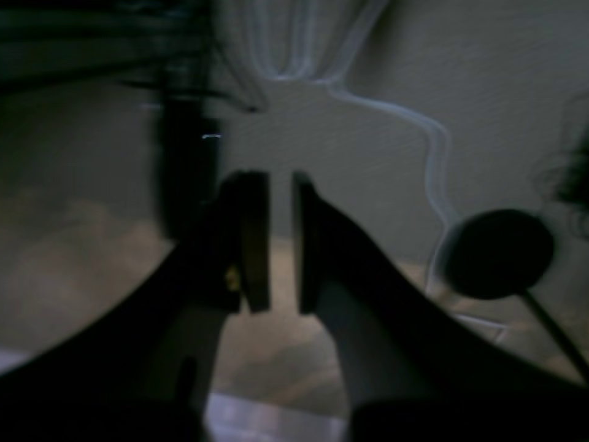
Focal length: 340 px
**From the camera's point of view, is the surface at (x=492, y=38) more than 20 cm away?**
yep

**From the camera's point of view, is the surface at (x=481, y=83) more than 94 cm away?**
nope

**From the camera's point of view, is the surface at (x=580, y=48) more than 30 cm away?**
yep

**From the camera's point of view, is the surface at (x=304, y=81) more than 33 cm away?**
yep

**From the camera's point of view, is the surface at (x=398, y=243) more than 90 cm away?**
nope

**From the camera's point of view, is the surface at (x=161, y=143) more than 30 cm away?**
yep

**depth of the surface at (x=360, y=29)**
50.5 cm

